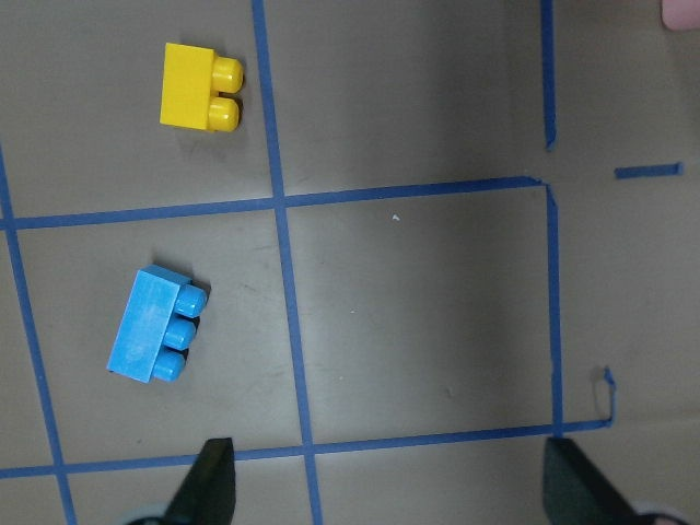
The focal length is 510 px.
> distance camera pixel (197, 413)
In cm, please. Reply in plain English.
About 48.0 centimeters from the camera.
> Can you tell how far pixel (312, 251) is from the camera? In cm, please. Reply in plain English.
It's 45.4 centimeters away.
> Need the closer of pixel (569, 450) and pixel (598, 113) to the camera. Reply in plain English.
Pixel (569, 450) is nearer.
> Estimate the camera's range to pixel (295, 448). In cm, please. Reply in plain English.
48.6 centimeters, roughly.
> Tell me how far into the scene pixel (443, 67) sits, measured from the camera. In cm, please. Reply in plain English.
The depth is 42.8 centimeters.
